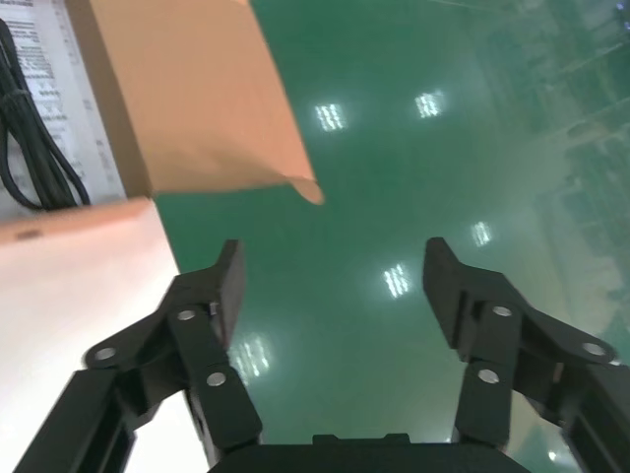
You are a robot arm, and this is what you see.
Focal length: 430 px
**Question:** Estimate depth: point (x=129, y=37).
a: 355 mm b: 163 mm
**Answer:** a

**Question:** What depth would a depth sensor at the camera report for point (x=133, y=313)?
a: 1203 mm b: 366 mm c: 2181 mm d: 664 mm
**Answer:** b

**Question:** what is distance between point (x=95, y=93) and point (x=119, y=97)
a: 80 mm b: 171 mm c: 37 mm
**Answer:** c

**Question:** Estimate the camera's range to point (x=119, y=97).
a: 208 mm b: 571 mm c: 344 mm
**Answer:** c

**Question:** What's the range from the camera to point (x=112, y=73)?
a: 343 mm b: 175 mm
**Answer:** a

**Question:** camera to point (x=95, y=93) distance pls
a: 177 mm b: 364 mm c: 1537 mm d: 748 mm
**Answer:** b

